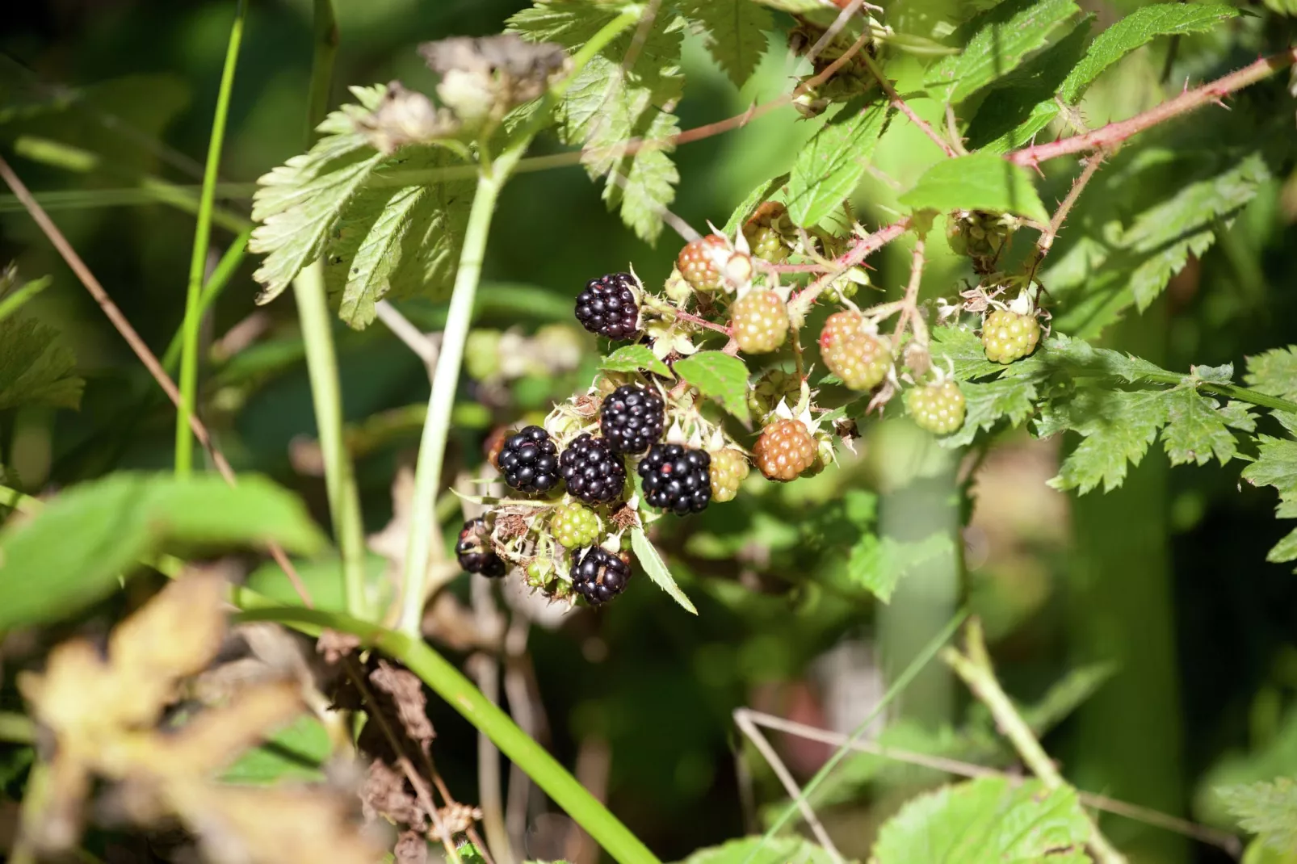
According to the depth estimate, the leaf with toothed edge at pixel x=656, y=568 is 27 centimeters from the camera.
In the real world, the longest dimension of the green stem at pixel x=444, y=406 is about 9 centimeters.
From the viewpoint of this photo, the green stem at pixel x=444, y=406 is 28 centimeters away.
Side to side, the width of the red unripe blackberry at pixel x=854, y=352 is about 1 centimeter.
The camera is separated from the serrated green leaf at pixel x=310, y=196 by 28 centimeters.
